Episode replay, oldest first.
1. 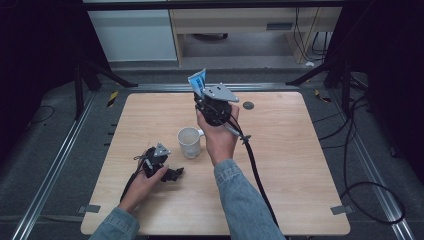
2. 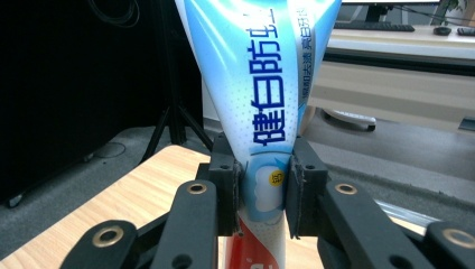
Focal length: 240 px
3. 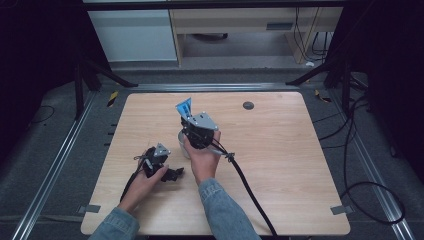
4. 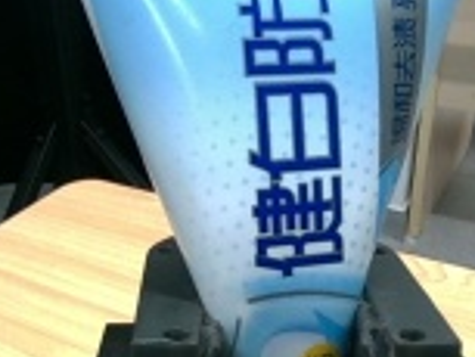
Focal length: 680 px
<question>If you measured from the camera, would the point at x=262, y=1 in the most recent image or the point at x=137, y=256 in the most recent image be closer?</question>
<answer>the point at x=262, y=1 in the most recent image</answer>
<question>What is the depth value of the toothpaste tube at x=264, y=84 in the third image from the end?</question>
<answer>0.07 metres</answer>
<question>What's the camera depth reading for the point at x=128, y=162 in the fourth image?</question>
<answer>1.49 metres</answer>
